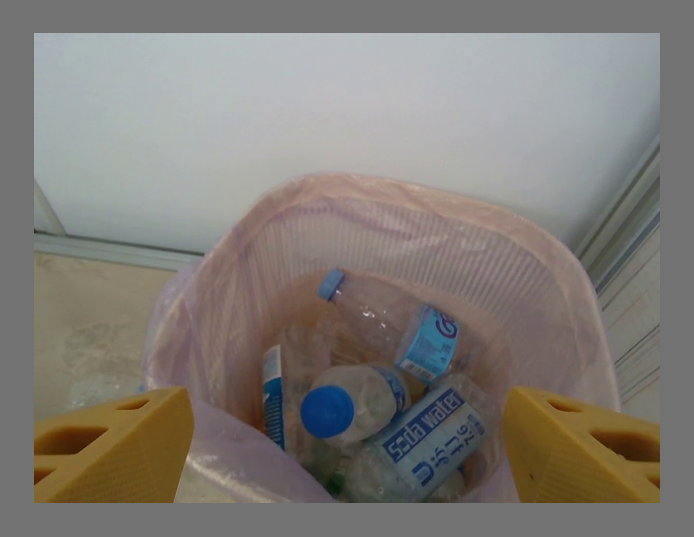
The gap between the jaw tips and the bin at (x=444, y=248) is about 25.9cm.
